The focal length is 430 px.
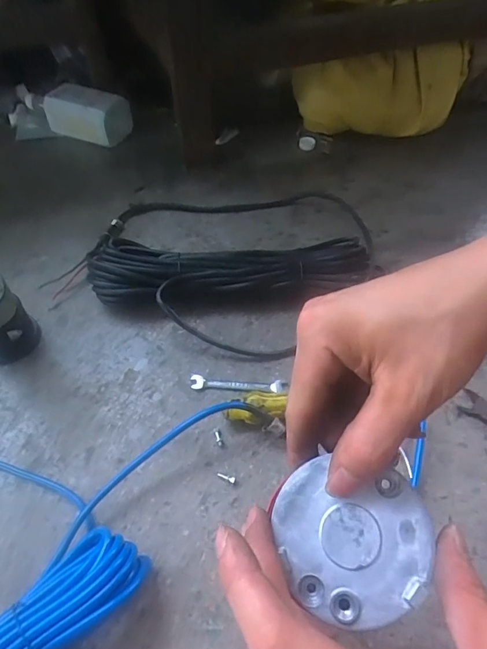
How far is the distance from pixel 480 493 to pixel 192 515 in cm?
29.4

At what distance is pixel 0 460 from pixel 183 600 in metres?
0.24

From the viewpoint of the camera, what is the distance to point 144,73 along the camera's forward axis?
2.958 feet

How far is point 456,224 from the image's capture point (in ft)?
2.40

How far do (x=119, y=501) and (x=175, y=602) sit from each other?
0.11 meters

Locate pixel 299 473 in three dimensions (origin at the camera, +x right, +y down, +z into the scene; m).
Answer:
(0.029, 0.075, 0.220)

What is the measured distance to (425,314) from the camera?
190 millimetres

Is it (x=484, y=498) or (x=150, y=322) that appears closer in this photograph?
(x=484, y=498)

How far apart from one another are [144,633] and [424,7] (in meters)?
1.03

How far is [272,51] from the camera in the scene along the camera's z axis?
79.6 cm

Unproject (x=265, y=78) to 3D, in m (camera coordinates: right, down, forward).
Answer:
(0.040, -0.453, 0.802)

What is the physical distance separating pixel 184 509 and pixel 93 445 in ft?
0.40

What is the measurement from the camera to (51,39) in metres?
0.93

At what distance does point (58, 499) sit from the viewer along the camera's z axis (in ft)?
1.43

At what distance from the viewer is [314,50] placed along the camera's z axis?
785mm

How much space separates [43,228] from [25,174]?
14.2cm

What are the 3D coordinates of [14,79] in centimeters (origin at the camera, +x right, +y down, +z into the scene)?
(-49.3, -52.7, 93.6)

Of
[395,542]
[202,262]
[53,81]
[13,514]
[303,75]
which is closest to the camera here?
[395,542]

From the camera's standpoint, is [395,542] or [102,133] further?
[102,133]

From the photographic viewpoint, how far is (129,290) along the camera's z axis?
560 mm

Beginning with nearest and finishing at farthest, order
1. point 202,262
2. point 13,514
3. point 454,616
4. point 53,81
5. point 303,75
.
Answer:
point 454,616, point 13,514, point 202,262, point 303,75, point 53,81

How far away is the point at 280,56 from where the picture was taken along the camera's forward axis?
80.5 cm

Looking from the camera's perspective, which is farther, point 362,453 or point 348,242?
point 348,242
